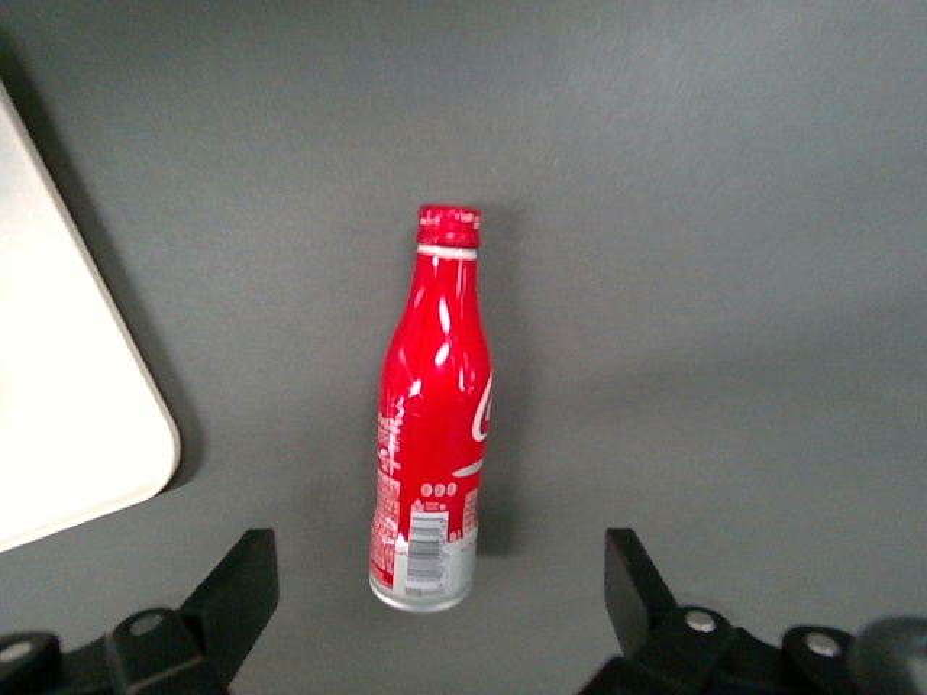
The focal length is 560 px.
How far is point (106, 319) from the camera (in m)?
0.284
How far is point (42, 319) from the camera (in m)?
0.285
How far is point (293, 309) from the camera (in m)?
0.284
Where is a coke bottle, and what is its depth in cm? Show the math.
Position in the image: (436, 387)
Edge pixels: (417, 612), (451, 206)
Size in pixels = sqrt((451 - 417)^2 + (612 - 206)^2) = 407 px
Real size: about 18.2 cm
Distance from the camera = focal length * real size / size in pixels = 560 * 18.2 / 407 = 25.0 cm
